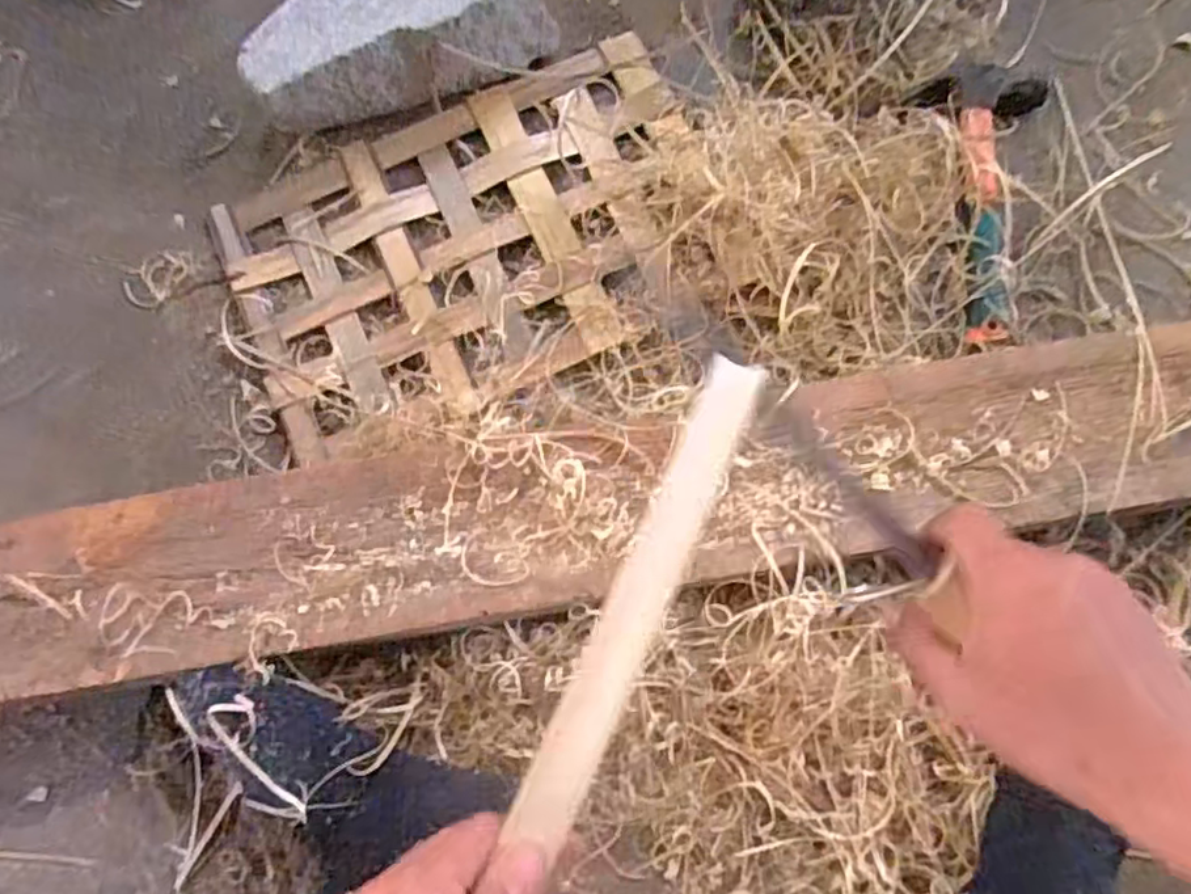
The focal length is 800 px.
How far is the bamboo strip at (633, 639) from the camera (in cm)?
30.7
